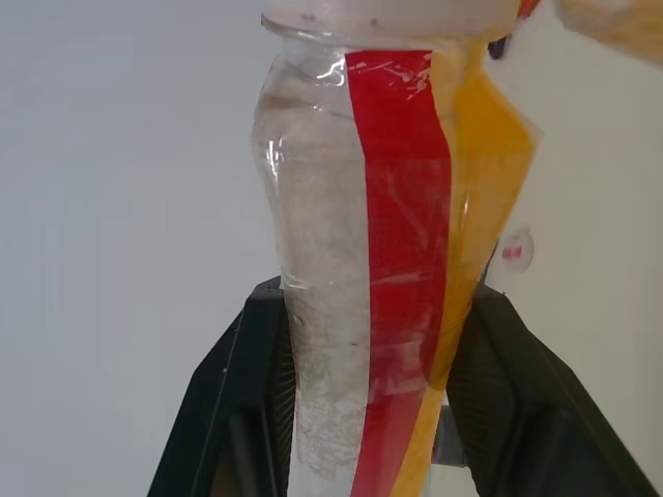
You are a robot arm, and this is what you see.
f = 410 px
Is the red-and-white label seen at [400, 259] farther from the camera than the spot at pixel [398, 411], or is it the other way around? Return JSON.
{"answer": "spot at pixel [398, 411]"}

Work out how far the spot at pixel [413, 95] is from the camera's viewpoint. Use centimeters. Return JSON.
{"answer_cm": 6.2}

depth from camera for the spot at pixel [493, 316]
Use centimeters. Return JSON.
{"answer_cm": 6.8}

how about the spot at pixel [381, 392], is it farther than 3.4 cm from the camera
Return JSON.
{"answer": true}

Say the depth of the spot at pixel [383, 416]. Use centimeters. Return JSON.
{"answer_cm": 8.8}

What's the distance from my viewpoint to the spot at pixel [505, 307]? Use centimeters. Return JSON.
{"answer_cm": 7.1}

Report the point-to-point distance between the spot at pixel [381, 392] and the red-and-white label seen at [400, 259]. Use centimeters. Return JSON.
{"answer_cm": 3.2}

